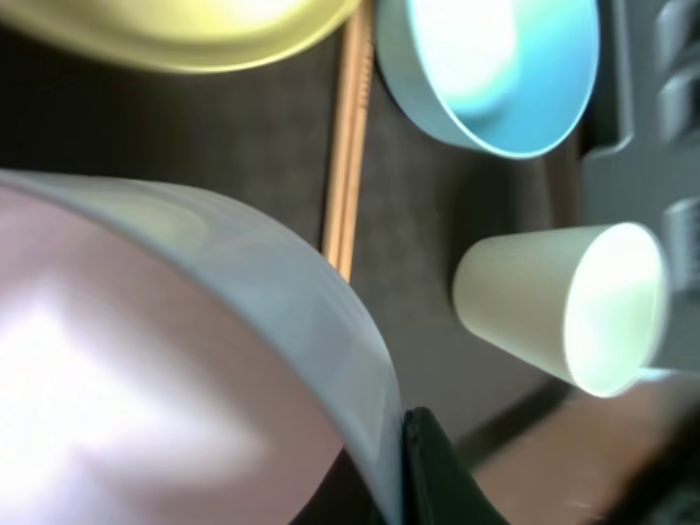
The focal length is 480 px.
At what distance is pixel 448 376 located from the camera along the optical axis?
10.41 inches

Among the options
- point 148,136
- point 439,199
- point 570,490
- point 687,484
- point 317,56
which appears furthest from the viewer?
point 687,484

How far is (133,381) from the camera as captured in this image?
12.5 cm

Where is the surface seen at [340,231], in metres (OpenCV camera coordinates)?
(-0.004, -0.014, 0.220)

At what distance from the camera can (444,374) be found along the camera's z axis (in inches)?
10.33

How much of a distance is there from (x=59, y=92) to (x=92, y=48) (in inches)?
0.81

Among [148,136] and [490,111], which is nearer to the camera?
[148,136]

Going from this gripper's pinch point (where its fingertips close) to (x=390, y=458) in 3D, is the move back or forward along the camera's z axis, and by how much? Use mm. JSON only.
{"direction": "back", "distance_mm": 23}

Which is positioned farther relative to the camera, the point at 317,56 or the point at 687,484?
the point at 687,484

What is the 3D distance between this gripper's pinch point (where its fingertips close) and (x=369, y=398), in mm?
23

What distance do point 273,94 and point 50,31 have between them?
0.255 ft

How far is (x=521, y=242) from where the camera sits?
0.227 meters

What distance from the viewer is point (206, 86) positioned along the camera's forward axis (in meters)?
0.191

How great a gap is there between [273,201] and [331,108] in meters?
0.051

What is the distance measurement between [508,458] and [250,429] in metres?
0.227

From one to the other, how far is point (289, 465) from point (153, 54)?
5.69 inches

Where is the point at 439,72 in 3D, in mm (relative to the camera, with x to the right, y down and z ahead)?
(47, -98, 241)

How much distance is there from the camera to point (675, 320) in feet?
0.912

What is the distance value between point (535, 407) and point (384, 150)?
0.648 ft

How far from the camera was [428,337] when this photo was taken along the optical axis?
255 mm

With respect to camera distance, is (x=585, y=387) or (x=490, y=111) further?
(x=490, y=111)

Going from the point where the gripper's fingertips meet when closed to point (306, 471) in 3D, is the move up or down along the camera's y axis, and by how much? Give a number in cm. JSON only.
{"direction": "down", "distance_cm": 1.8}

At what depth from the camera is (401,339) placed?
0.808ft

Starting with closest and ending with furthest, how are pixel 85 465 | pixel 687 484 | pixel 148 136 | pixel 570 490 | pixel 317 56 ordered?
1. pixel 85 465
2. pixel 148 136
3. pixel 317 56
4. pixel 570 490
5. pixel 687 484

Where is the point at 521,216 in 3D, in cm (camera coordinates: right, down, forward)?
(10.5, -2.8, 28.2)

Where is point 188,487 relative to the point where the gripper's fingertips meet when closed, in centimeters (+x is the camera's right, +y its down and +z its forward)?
(-4.9, 2.4, 3.1)

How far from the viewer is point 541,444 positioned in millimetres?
310
